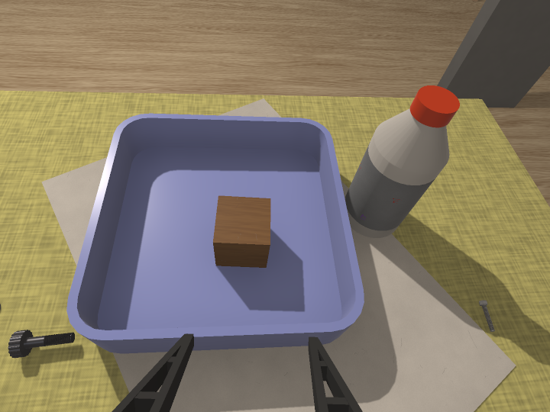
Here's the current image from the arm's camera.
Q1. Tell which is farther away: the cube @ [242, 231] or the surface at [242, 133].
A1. surface at [242, 133]

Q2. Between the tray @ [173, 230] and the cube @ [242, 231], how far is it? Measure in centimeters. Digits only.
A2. 8.5

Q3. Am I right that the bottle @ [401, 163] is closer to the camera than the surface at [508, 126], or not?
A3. yes

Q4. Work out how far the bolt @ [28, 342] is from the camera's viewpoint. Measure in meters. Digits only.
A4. 0.256

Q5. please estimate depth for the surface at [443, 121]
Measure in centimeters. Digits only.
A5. 24.1

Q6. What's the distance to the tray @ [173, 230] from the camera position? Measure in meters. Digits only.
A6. 0.330

